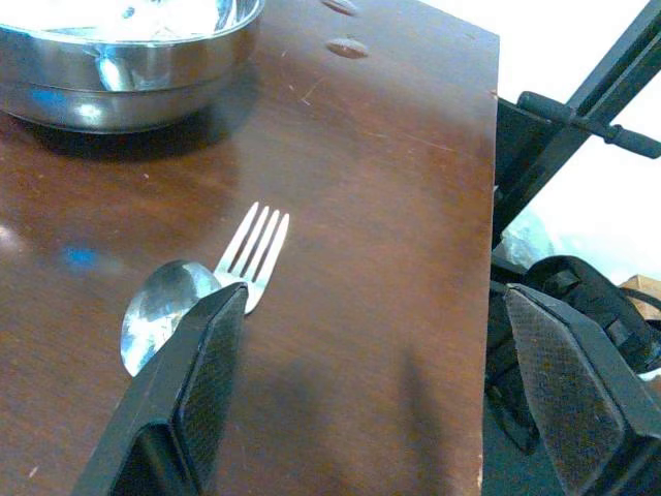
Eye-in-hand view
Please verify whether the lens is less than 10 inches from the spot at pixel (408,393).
Yes

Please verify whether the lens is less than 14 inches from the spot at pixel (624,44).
No

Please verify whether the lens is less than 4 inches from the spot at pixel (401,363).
No

